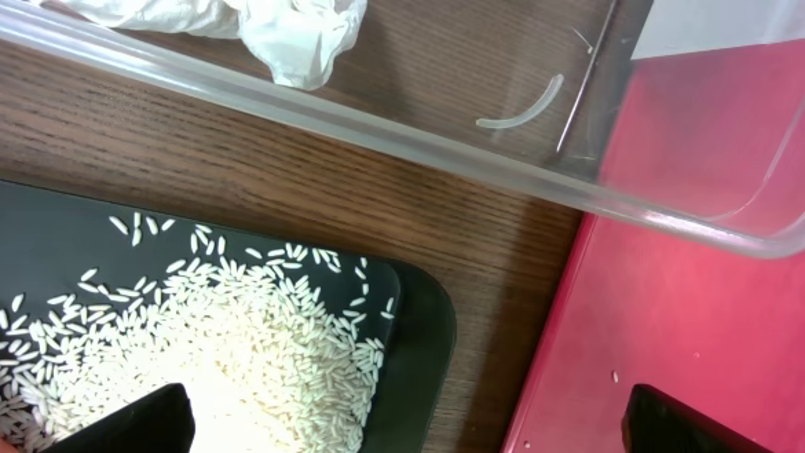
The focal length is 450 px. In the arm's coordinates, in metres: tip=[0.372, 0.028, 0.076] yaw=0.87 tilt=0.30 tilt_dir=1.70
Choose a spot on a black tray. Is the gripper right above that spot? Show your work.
Black tray: pixel (46, 234)
Going straight down, the gripper lands at: (366, 284)
Error right in the picture ≈ -0.107 m
Error up in the picture ≈ 0.024 m
Picture right, in the arm's axes = (cos(yaw), sin(yaw)) = (cos(0.87), sin(0.87)) = (0.645, 0.764)
Picture up, in the arm's axes = (-sin(yaw), cos(yaw)) = (-0.764, 0.645)
Move = error right × picture right + error up × picture up = -0.107 × (0.645, 0.764) + 0.024 × (-0.764, 0.645) = (-0.087, -0.066) m
New position = tip + move = (0.372, 0.028) + (-0.087, -0.066) = (0.285, -0.038) m
Distance to move = √((-0.087)² + (-0.066)²) = 0.109 m
Lined up (within 0.02 m)? 0.109 ≥ 0.02, so no
